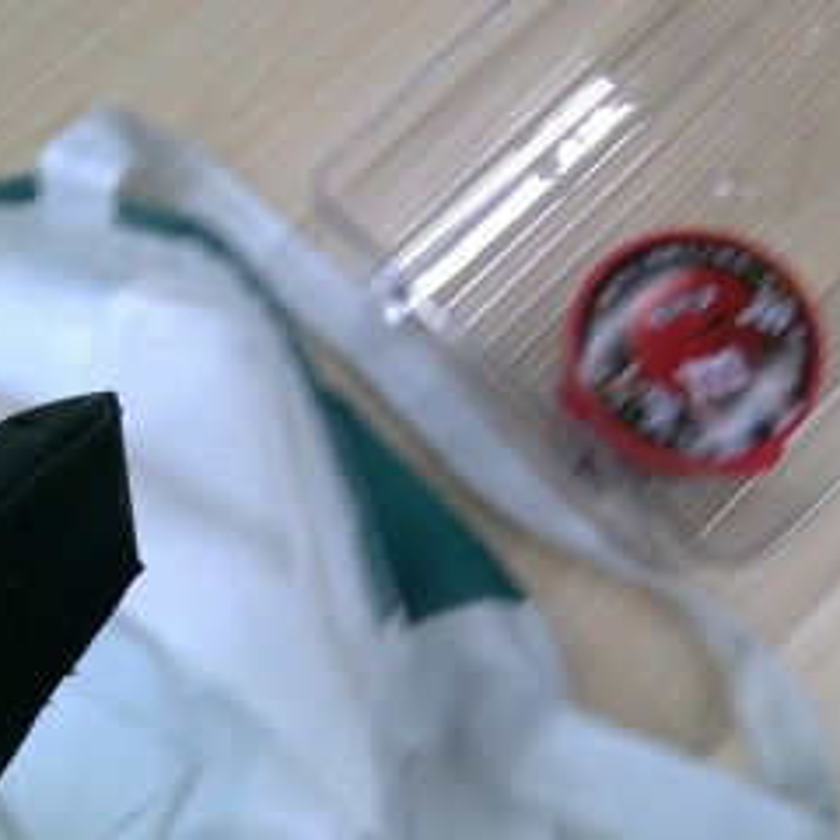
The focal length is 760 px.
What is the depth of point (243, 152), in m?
0.308
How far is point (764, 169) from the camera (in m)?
0.288
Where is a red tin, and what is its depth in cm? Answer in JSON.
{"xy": [687, 351], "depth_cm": 22.2}
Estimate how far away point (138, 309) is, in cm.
23.9
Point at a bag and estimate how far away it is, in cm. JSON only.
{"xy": [239, 523], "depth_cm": 23.9}
